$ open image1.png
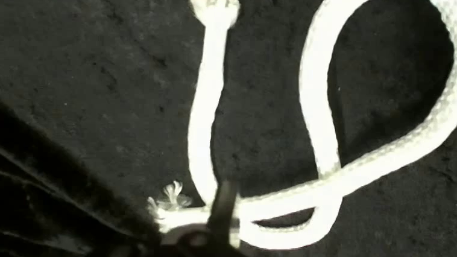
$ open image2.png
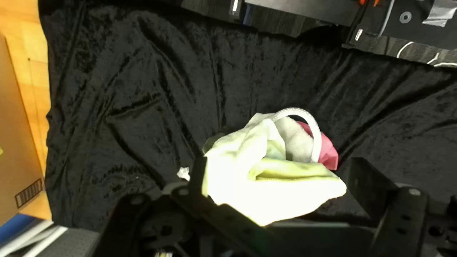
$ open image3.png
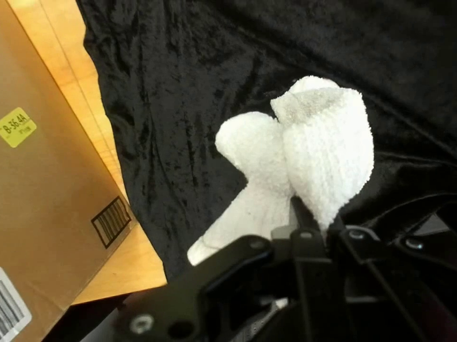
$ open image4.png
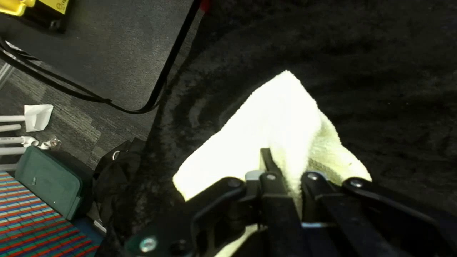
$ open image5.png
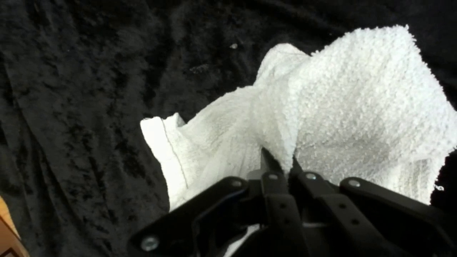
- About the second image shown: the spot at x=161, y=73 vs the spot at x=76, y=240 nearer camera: the spot at x=161, y=73
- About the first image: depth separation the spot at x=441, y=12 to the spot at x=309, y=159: 6.6cm
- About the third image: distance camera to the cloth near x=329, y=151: 14.8cm
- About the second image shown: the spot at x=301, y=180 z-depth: 42.1cm
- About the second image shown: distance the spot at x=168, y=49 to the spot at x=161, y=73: 5.1cm
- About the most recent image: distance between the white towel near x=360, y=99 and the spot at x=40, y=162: 24.6cm
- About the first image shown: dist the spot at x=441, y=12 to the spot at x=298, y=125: 9.8cm
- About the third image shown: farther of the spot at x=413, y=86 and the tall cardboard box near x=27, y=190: the spot at x=413, y=86
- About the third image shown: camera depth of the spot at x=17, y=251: 29.9cm
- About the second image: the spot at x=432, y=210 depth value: 11.1cm
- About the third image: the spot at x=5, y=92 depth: 35.4cm
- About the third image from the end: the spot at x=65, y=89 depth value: 44.3cm
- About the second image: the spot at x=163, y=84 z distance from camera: 53.8cm
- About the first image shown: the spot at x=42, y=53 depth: 28.0cm
